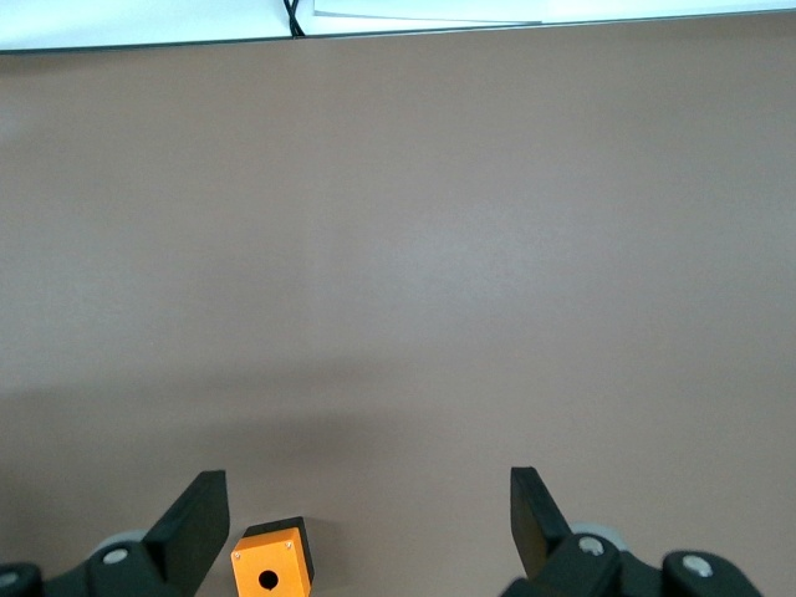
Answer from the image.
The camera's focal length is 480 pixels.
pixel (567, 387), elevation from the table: 0.000 m
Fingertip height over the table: 0.437 m
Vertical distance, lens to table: 0.601 m
